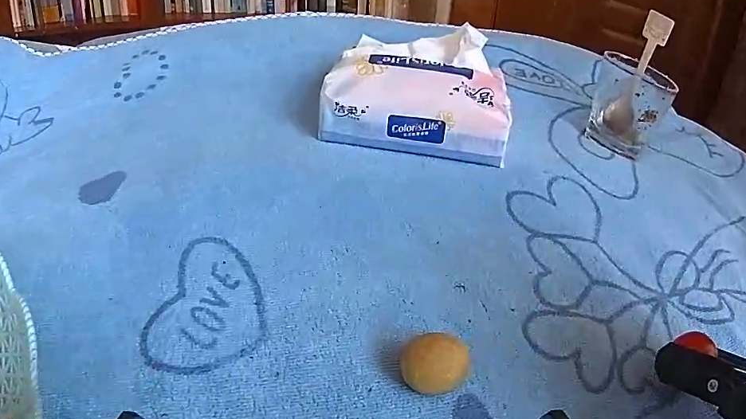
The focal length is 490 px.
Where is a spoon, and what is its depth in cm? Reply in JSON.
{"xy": [629, 111], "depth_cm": 33.2}
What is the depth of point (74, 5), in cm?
132.1
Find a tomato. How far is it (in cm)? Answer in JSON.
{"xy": [696, 340], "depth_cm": 18.2}
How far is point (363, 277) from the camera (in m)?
0.24
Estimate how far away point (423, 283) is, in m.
0.24
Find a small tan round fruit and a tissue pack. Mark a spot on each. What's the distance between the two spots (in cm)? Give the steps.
Small tan round fruit: pixel (433, 364), depth ~ 18.7 cm
Tissue pack: pixel (416, 107), depth ~ 29.8 cm
Difference in the image plane ~ 14.4 cm
Depth difference = 29.8 - 18.7 = 11.1 cm
Distance = sqrt(difference in the image plane**2 + depth difference**2) = sqrt(14.4**2 + 11.1**2) = 18.2 cm
